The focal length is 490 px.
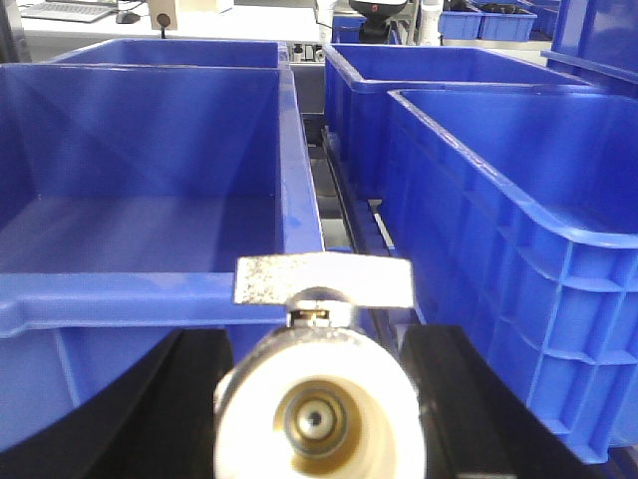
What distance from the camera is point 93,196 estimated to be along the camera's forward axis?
65.1cm

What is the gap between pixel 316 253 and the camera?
0.111m

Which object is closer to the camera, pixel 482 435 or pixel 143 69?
pixel 482 435

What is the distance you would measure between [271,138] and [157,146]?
0.151 metres

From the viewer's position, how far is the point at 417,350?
0.307 ft

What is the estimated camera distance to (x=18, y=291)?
19.3 cm

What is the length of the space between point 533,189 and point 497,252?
0.431 m

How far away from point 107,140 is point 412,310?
44.4cm

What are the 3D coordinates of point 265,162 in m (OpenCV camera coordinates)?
(-0.057, -0.074, 0.640)

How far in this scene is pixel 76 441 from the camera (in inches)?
2.61

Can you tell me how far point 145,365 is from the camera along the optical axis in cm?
8.7

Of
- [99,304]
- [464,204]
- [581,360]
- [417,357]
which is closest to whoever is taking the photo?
[417,357]

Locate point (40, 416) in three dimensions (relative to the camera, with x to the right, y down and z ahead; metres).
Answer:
(-0.125, 0.093, 0.223)

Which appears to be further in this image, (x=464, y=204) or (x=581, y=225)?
(x=581, y=225)

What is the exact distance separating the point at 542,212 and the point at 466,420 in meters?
0.230

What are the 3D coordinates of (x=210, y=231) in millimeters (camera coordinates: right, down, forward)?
(-117, 16, 573)

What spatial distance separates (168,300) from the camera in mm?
192

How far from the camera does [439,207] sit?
0.425m

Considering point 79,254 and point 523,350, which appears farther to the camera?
point 79,254

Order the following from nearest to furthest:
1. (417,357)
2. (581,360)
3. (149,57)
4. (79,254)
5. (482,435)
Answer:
1. (482,435)
2. (417,357)
3. (581,360)
4. (79,254)
5. (149,57)

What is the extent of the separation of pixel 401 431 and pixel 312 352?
0.020 meters

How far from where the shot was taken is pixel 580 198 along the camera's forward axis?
27.69 inches

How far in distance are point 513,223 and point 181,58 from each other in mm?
773
